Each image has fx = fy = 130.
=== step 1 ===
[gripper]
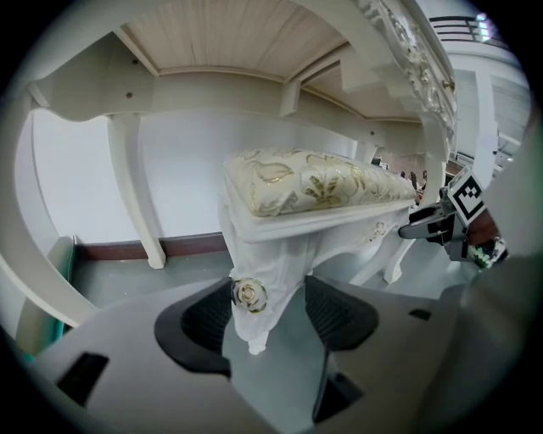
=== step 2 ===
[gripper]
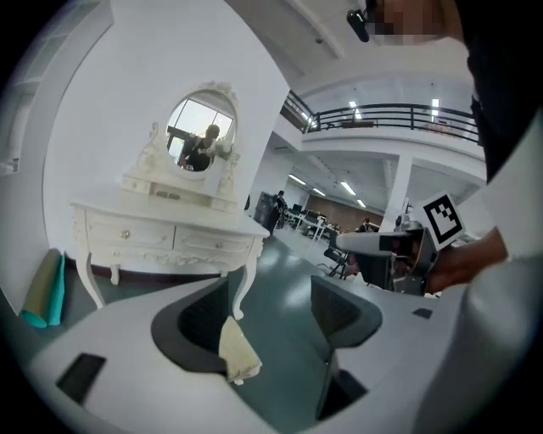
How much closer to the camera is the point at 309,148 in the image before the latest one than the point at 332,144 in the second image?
188.8 centimeters

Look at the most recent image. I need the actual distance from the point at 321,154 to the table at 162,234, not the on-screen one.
332.7 centimeters

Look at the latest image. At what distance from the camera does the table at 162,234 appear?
43.7 centimeters

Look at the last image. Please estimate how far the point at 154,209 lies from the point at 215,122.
69.6 centimeters

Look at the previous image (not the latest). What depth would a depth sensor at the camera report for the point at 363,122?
36.7 centimeters

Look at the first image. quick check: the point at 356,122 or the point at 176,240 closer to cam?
the point at 356,122

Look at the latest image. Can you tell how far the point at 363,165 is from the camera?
278.7 centimeters

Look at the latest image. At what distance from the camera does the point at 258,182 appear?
411.5 centimeters

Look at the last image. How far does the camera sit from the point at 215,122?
72.5 centimeters

